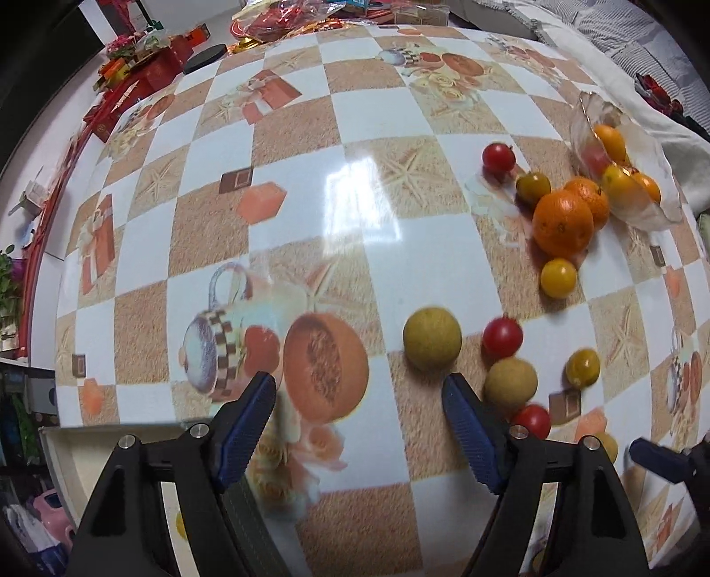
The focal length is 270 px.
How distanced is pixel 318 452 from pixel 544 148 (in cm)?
25.7

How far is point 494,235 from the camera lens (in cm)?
13.7

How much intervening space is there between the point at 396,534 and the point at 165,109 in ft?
1.450

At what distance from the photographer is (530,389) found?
99mm

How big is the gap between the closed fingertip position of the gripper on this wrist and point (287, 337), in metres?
0.039

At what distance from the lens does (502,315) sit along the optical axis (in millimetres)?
127

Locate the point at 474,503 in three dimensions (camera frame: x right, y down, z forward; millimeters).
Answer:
(60, 104, 105)

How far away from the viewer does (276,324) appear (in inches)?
5.28

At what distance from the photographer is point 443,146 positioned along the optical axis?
0.505 feet

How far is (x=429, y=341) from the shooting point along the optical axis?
0.346 feet

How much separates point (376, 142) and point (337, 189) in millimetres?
46

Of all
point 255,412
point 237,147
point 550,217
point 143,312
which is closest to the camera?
point 255,412

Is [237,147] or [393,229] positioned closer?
[393,229]

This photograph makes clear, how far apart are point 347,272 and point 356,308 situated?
19mm

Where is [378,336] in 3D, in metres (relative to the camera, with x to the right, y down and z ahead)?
(0.010, 0.016, 0.129)

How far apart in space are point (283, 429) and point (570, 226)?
6.97 inches

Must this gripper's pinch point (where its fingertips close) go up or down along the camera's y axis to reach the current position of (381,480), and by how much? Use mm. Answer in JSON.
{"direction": "down", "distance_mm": 51}

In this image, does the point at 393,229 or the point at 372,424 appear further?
the point at 393,229

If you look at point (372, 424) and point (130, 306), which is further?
point (130, 306)

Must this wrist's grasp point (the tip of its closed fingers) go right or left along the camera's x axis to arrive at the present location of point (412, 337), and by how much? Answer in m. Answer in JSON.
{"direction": "right", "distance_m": 0.022}

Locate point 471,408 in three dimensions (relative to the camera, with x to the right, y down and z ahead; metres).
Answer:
(0.040, 0.037, 0.086)

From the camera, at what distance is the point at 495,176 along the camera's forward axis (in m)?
0.146

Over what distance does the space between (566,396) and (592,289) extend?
6.9 centimetres

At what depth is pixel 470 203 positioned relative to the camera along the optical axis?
0.143 metres

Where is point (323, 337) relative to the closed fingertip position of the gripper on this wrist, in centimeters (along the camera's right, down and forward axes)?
(-1.6, -1.8, 0.0)

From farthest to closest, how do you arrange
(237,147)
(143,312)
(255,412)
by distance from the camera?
1. (237,147)
2. (143,312)
3. (255,412)

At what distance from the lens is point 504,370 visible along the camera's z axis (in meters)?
0.104
